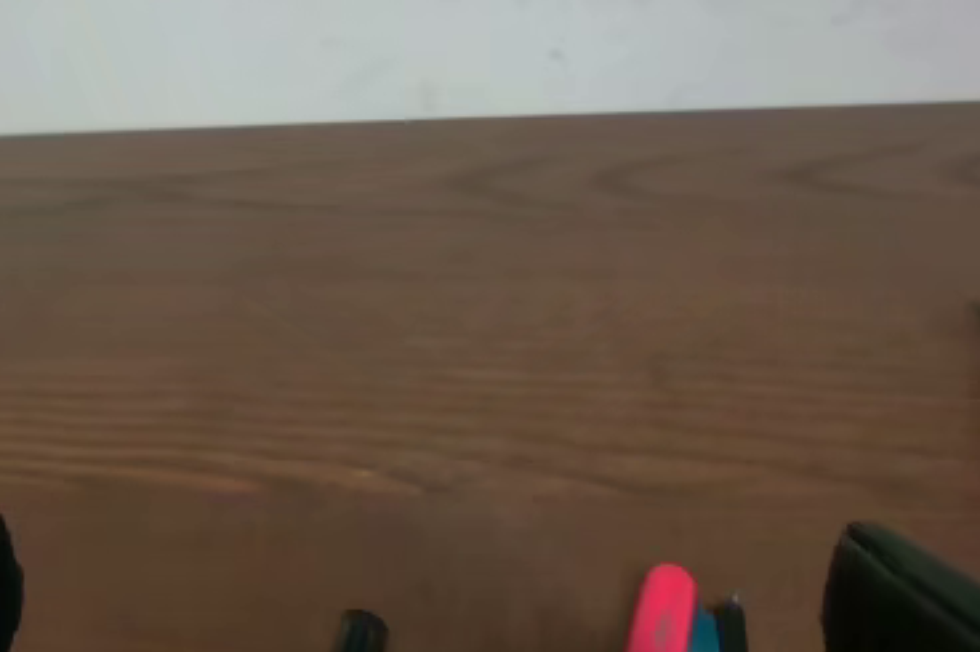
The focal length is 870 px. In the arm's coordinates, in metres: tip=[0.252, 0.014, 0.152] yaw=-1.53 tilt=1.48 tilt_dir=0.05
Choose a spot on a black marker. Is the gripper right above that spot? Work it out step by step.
Black marker: pixel (360, 645)
Spot straight below the gripper: below the image
Error right in the image ≈ -0.026 m
Error up in the image ≈ 0.094 m
Image right, in the arm's axes = (cos(yaw), sin(yaw)) = (cos(-1.53), sin(-1.53)) = (0.041, -0.999)
Image up, in the arm's axes = (-sin(yaw), cos(yaw)) = (0.999, 0.041)
Move = error right × image right + error up × image up = -0.026 × (0.041, -0.999) + 0.094 × (0.999, 0.041) = (0.093, 0.030) m
Goal = tip + move = (0.252, 0.014) + (0.093, 0.030) = (0.345, 0.044) m
Length of the move = √(0.093² + 0.030²) = 0.098 m
Lined up (within 0.02 m)? 0.098 ≥ 0.02, so no
